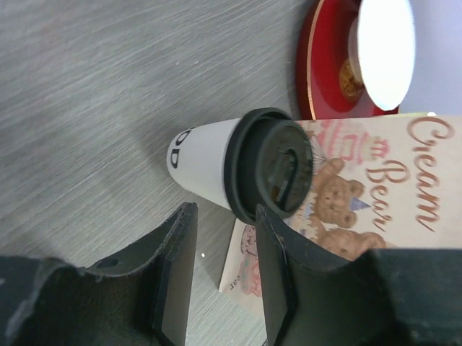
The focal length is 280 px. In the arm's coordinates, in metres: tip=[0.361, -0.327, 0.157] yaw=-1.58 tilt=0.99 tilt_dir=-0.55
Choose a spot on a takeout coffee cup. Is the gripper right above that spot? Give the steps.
Takeout coffee cup: pixel (249, 161)
Spot straight below the gripper: (130, 185)
Gap right in the image ≈ 0.033 m
Gap up in the image ≈ 0.024 m
Image right, in the arm's axes = (cos(yaw), sin(yaw)) = (cos(-1.58), sin(-1.58)) = (-0.009, -1.000)
Image up, in the arm's axes = (-sin(yaw), cos(yaw)) = (1.000, -0.009)
Move = gap right × image right + gap up × image up = 0.033 × (-0.009, -1.000) + 0.024 × (1.000, -0.009) = (0.024, -0.033) m
New position = tip + move = (0.361, -0.327) + (0.024, -0.033) = (0.385, -0.360) m
Distance to move = √(0.024² + (-0.033)²) = 0.041 m
Lined up (within 0.02 m)? 0.041 ≥ 0.02, so no
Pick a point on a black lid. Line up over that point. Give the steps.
Black lid: pixel (268, 160)
Spot straight below the gripper: (130, 185)
Gap right in the image ≈ 0.046 m
Gap up in the image ≈ 0.025 m
Image right, in the arm's axes = (cos(yaw), sin(yaw)) = (cos(-1.58), sin(-1.58)) = (-0.009, -1.000)
Image up, in the arm's axes = (-sin(yaw), cos(yaw)) = (1.000, -0.009)
Move = gap right × image right + gap up × image up = 0.046 × (-0.009, -1.000) + 0.025 × (1.000, -0.009) = (0.025, -0.046) m
New position = tip + move = (0.361, -0.327) + (0.025, -0.046) = (0.386, -0.373) m
Distance to move = √(0.025² + (-0.046)²) = 0.052 m
Lined up before the move (within 0.02 m)? 0.052 ≥ 0.02, so no
